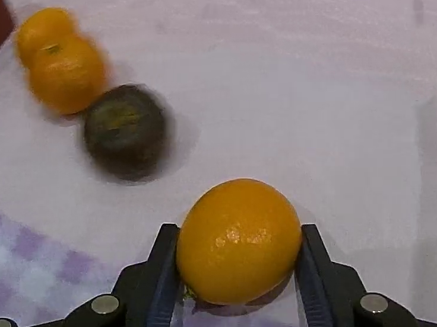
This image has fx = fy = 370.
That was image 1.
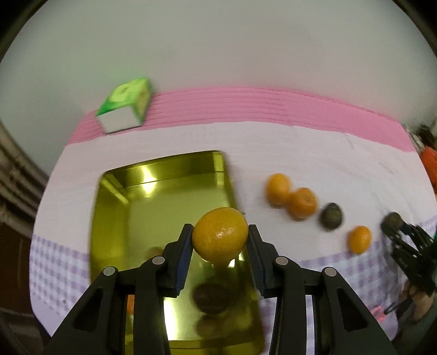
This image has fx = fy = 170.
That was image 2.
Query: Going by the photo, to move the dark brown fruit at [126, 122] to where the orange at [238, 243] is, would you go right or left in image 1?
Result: Right
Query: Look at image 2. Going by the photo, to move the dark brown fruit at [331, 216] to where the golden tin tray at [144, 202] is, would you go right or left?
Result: Left
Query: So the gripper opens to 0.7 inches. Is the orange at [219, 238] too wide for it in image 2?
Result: Yes
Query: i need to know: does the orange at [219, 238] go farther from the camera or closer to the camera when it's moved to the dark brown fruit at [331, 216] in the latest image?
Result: Farther
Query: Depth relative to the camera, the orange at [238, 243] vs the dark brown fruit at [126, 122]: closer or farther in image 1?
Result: Closer
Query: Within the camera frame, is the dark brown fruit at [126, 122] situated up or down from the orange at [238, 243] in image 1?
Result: Up
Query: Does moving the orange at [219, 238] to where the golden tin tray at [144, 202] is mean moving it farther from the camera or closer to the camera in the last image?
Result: Farther
